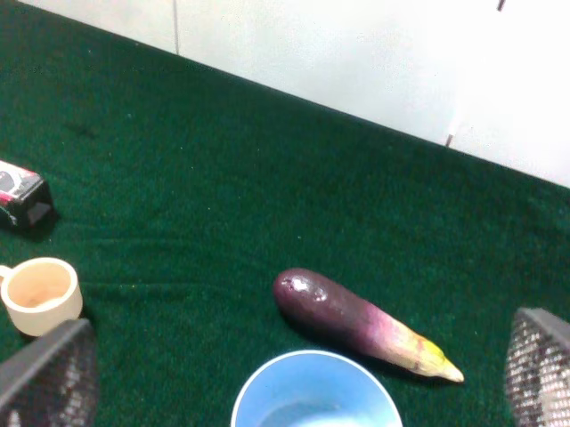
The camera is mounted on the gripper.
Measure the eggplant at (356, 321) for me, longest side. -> I'd say 17.5 cm.
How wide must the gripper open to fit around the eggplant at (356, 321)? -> It's about 4.1 cm across.
